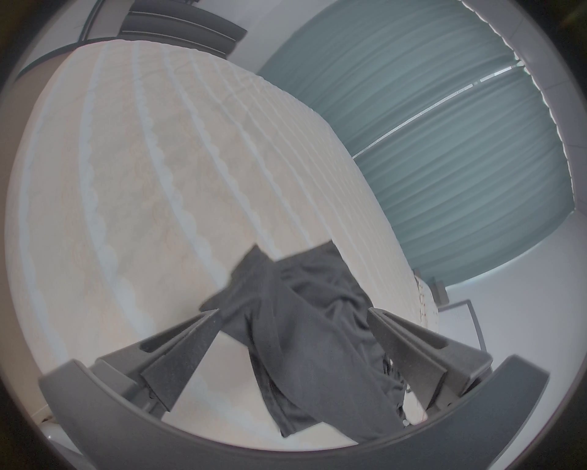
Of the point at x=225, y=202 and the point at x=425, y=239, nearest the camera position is the point at x=225, y=202.
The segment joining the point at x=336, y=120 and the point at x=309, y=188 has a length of 147 cm.
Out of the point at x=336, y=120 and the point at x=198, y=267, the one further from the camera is the point at x=336, y=120.
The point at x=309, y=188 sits 33 cm from the camera.
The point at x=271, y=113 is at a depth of 37 cm.
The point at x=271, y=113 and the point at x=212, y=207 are 37 cm apart.
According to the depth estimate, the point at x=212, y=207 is 16 cm from the camera.
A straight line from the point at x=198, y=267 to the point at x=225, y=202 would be 8 cm long.
